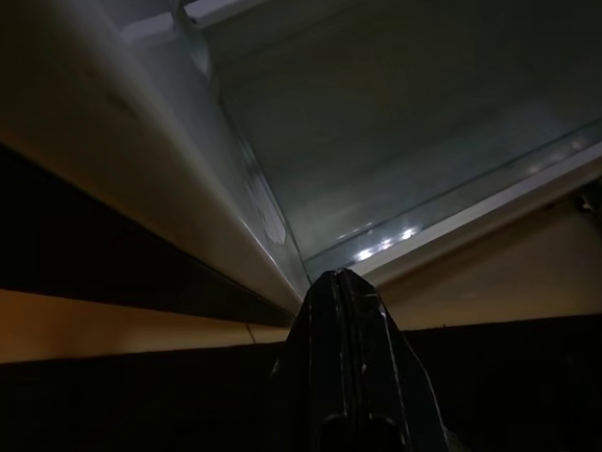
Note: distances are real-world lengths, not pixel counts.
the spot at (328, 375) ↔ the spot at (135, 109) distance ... 5.8 cm.
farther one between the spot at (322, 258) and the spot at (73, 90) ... The spot at (322, 258).
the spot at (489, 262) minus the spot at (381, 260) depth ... 25.1 cm.
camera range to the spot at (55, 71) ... 6.5 cm.
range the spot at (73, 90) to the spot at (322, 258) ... 34.9 cm.
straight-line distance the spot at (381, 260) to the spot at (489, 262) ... 33.2 cm.
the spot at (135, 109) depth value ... 7.8 cm.
